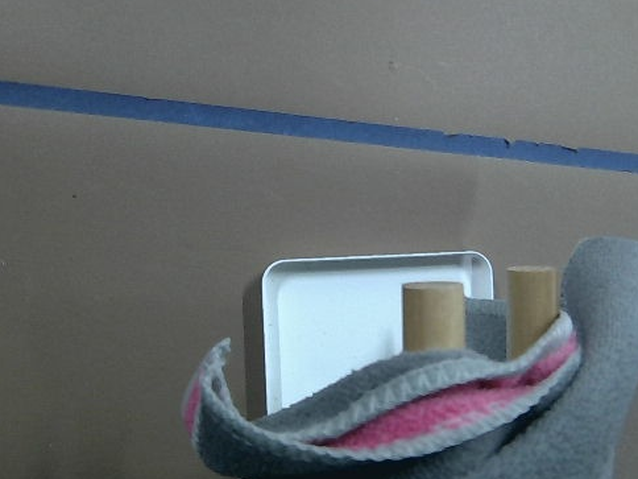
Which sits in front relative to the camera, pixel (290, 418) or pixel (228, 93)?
pixel (290, 418)

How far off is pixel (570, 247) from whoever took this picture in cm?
29.6cm

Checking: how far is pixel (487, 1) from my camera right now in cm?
29.1cm

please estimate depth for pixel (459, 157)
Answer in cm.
28.9cm

